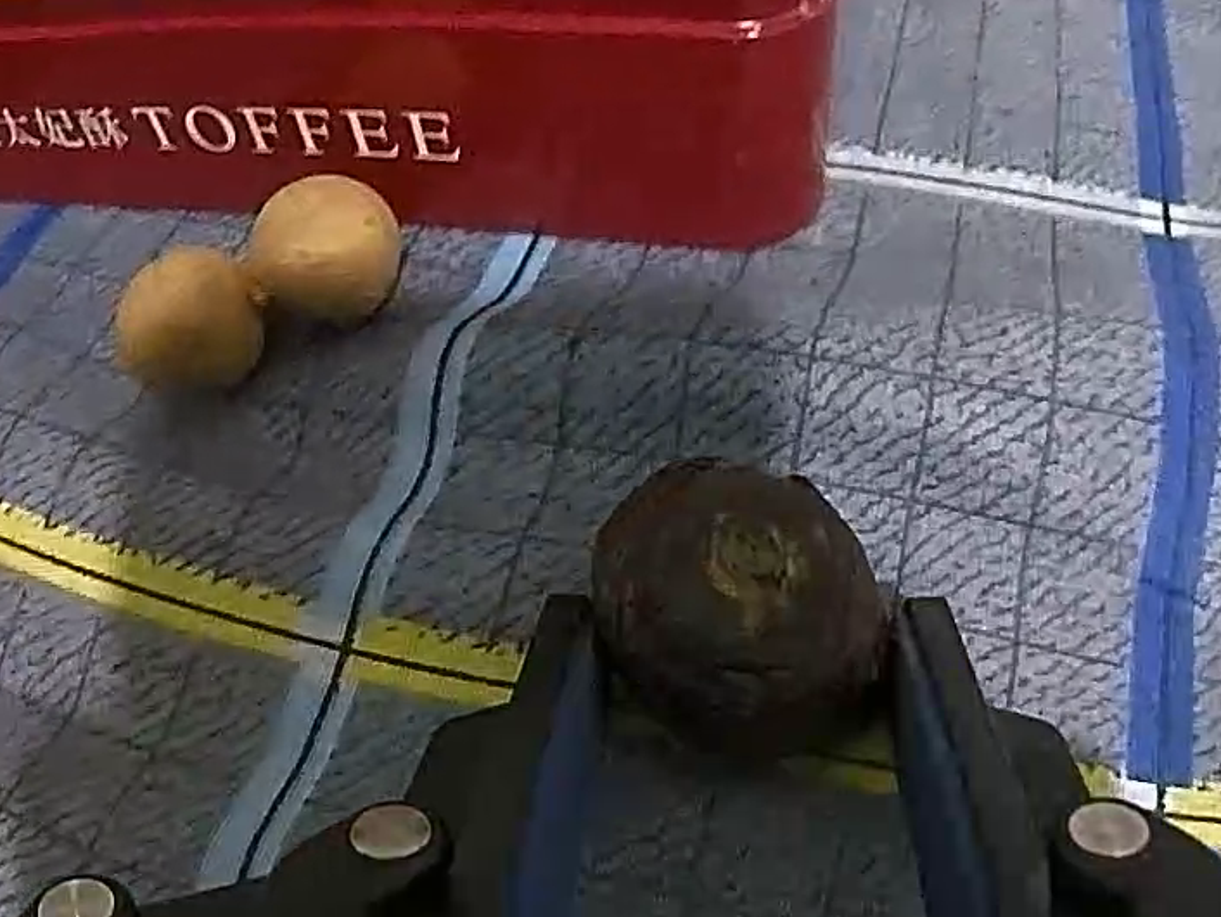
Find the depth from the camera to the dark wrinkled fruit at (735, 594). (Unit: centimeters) About 11.0cm.
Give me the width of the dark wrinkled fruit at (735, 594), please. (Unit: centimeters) Looks like 3.2cm.
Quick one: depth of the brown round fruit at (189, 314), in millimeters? Roughly 138mm.
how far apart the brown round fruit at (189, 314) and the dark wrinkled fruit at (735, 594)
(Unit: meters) 0.089m
